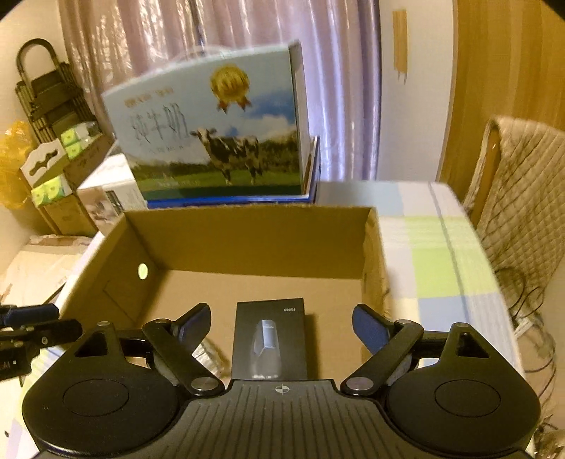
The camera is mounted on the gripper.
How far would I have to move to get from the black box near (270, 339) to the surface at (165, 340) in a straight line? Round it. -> roughly 20 cm
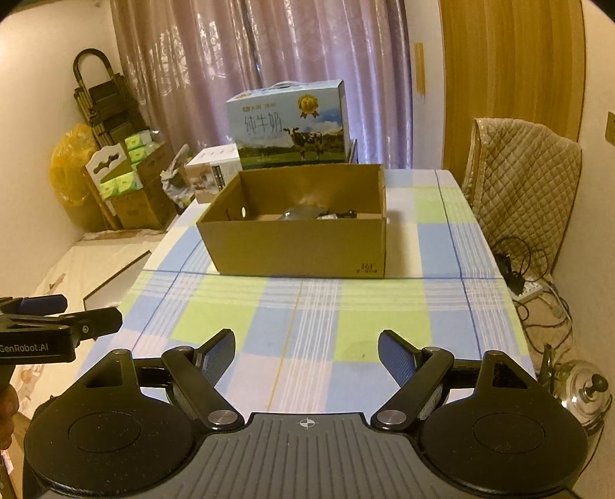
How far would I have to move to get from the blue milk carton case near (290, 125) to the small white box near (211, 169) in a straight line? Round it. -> roughly 27 cm
